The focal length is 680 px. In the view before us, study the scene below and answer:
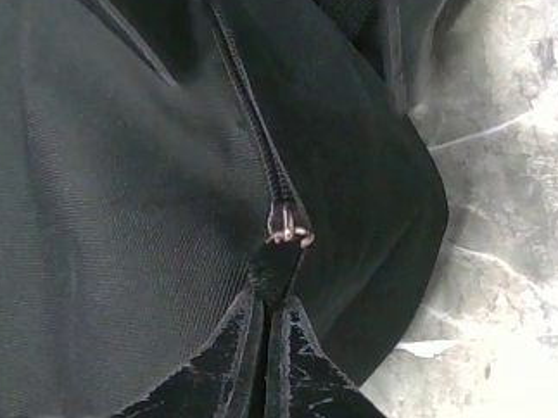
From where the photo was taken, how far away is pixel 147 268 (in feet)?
0.62

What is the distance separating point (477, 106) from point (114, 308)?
165mm

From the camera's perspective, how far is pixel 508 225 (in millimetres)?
262

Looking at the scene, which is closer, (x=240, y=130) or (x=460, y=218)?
(x=240, y=130)

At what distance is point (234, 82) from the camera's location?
0.18m

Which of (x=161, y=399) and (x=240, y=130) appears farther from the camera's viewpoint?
(x=240, y=130)

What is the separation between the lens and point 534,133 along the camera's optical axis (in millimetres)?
260

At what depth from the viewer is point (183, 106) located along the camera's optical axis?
7.69 inches

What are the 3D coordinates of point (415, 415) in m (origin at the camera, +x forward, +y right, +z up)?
(0.274, 0.056, -0.085)

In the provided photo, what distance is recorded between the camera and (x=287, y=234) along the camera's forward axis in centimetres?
16.2

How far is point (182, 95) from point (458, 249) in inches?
5.29

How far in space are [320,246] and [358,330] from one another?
1.95 inches

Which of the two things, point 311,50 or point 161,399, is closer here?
point 161,399

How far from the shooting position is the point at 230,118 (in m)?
0.19

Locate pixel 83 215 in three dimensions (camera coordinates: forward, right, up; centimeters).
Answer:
(20.5, -5.9, -0.2)

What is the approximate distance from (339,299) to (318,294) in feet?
0.05

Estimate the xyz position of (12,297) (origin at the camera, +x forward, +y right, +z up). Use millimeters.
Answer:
(239, -93, -31)

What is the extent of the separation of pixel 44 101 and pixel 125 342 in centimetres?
8.8

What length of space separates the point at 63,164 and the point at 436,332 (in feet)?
0.52

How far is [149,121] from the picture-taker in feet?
0.66

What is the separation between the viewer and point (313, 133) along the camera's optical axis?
192 millimetres

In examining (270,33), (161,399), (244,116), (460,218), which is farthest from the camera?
(460,218)

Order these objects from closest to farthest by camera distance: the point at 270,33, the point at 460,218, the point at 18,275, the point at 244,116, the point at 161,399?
1. the point at 161,399
2. the point at 244,116
3. the point at 270,33
4. the point at 18,275
5. the point at 460,218
